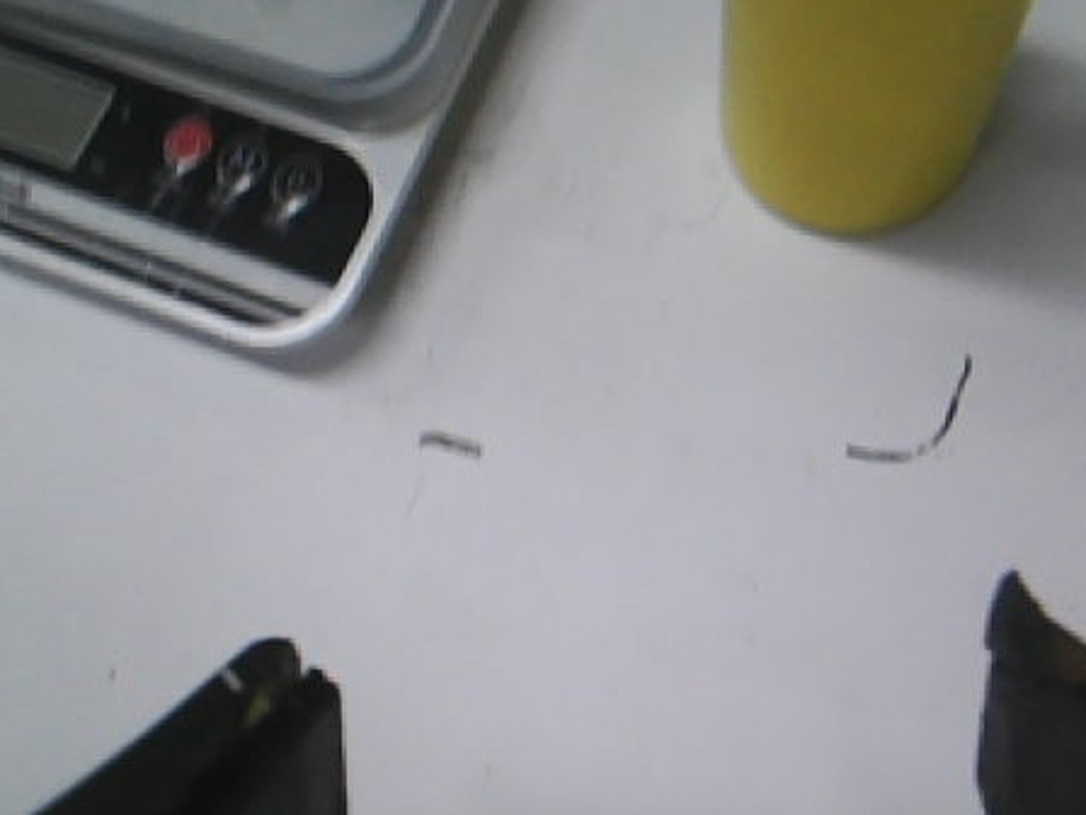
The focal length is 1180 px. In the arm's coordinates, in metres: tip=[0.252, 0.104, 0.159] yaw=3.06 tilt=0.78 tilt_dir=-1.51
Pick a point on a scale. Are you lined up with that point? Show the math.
Scale: at (166, 64)
Going straight down, the gripper lands at: (747, 810)
Gap right in the image ~ -0.124 m
Gap up in the image ~ 0.170 m
Image right, in the arm's axes = (cos(yaw), sin(yaw)) = (cos(3.06), sin(3.06)) = (-0.997, 0.082)
Image up, in the arm's axes = (-sin(yaw), cos(yaw)) = (-0.082, -0.997)
Move = gap right * image right + gap up * image up = -0.124 * (-0.997, 0.082) + 0.170 * (-0.082, -0.997) = (0.110, -0.180) m
Goal = tip + move = (0.252, 0.104) + (0.110, -0.180) = (0.362, -0.076) m
Distance to move = sqrt(0.110**2 + (-0.180)**2) = 0.211 m
Lined up (within 0.02 m)? 0.211 >= 0.02, so no
